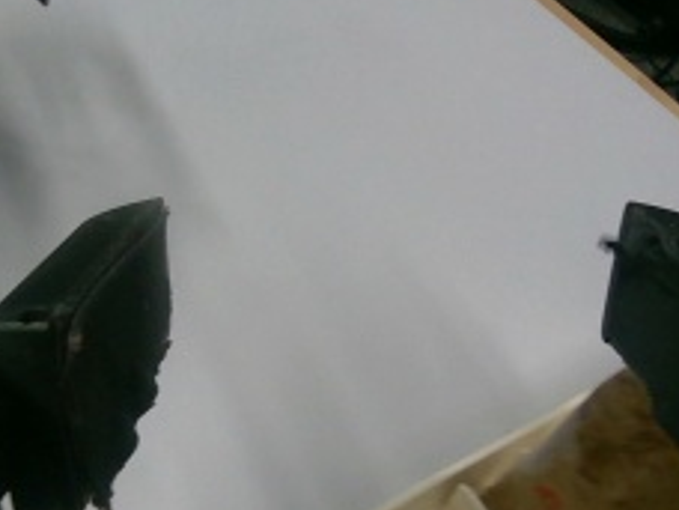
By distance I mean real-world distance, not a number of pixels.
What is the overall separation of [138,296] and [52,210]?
315 millimetres

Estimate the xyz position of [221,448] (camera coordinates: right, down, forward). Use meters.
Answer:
(-0.054, 0.088, 0.298)

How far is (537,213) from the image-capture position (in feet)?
1.328

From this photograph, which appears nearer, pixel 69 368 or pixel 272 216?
pixel 69 368

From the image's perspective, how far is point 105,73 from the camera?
1.431 ft

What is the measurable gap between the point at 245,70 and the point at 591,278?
0.268 meters

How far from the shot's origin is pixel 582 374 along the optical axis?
1.122ft

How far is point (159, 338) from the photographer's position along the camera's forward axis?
9.0 cm

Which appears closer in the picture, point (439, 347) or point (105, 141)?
point (439, 347)

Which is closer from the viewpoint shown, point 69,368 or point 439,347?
point 69,368

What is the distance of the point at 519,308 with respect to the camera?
1.186 ft

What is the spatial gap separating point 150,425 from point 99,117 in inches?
8.33

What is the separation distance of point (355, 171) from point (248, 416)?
171 mm

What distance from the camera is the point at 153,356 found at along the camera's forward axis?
0.289 ft

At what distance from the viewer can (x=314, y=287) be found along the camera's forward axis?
13.93 inches

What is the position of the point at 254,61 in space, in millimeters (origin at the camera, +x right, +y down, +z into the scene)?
(-62, -141, 461)

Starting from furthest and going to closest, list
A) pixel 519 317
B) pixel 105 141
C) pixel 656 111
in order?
pixel 656 111 > pixel 105 141 > pixel 519 317

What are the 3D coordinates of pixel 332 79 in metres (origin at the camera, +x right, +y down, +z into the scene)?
(-0.006, -0.126, 0.458)

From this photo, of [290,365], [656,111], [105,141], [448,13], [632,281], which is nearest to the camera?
[632,281]

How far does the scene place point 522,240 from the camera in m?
0.390

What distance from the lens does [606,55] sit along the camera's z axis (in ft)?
1.688

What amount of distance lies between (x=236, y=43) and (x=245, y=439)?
29.7 centimetres

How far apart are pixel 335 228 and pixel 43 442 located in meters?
0.314
